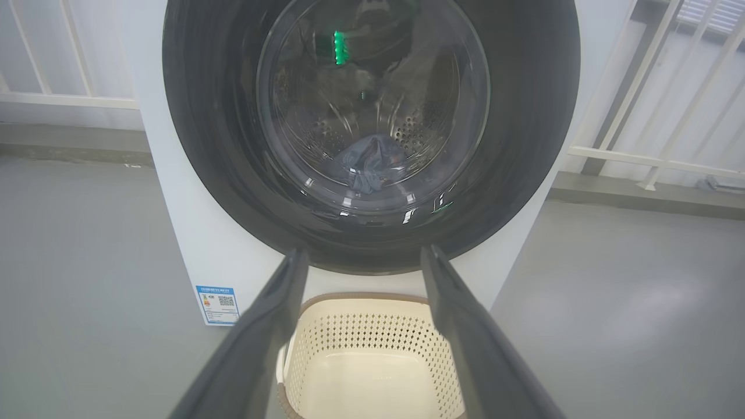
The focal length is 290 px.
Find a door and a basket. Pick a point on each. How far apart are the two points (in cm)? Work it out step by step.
Door: at (523, 146), depth ≈ 36.2 cm
Basket: at (373, 340), depth ≈ 58.0 cm
Offset across the image ≈ 38.9 cm
Depth offset = 58.0 - 36.2 = 21.8 cm
Distance = √(offset across the image² + depth offset²) = √(38.9² + 21.8²) = 44.6 cm
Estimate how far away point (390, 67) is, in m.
0.351
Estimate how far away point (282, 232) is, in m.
0.419
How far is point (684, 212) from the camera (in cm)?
147.0
